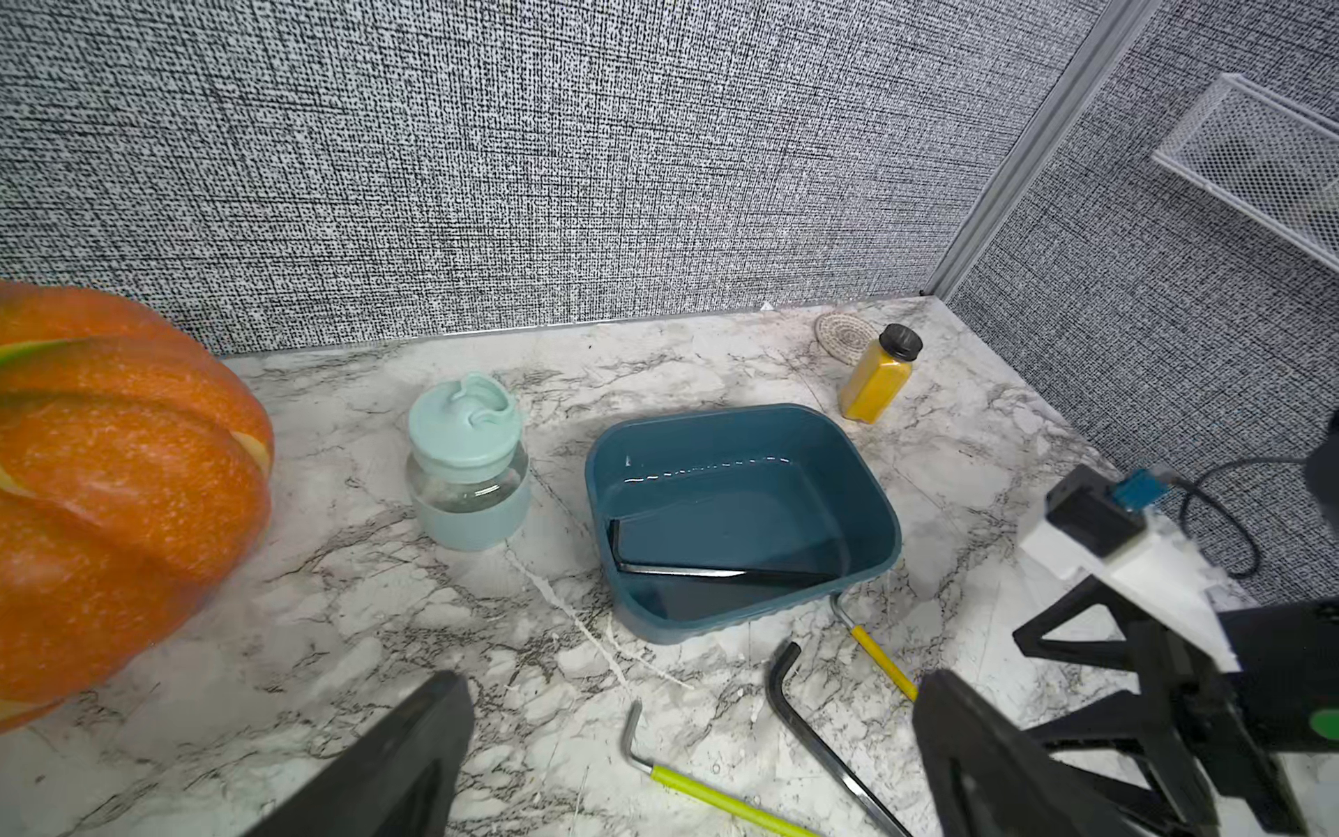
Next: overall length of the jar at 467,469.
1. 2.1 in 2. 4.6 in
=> 2
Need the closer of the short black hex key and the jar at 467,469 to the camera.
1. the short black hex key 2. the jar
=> 2
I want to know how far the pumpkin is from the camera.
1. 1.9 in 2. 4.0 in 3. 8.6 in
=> 3
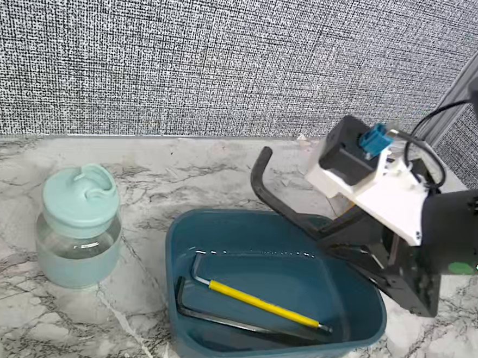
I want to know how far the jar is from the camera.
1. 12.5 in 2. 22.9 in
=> 1
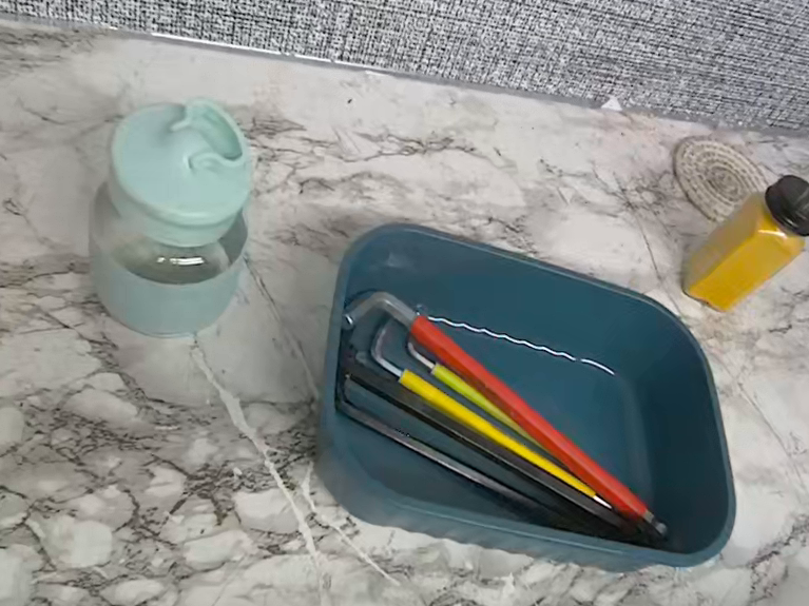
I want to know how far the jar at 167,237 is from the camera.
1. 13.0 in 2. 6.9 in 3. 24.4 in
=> 1
